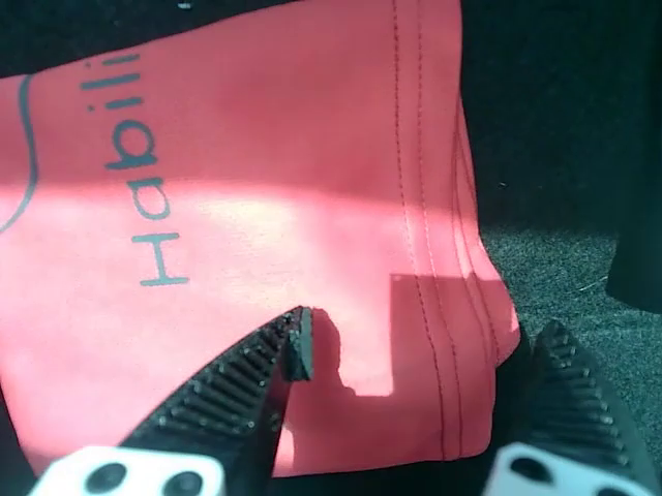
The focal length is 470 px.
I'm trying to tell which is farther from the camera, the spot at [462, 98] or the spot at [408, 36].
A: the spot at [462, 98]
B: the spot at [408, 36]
A
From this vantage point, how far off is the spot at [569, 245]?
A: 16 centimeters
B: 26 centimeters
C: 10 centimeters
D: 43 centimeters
A
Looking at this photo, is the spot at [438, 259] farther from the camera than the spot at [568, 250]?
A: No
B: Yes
A
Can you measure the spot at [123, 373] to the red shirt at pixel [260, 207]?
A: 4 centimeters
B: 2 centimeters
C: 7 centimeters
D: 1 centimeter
C
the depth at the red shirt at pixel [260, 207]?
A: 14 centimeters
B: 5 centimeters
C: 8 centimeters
A
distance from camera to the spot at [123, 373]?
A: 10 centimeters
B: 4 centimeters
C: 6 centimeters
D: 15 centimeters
D
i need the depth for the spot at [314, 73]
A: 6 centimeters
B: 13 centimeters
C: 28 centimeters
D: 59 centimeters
B
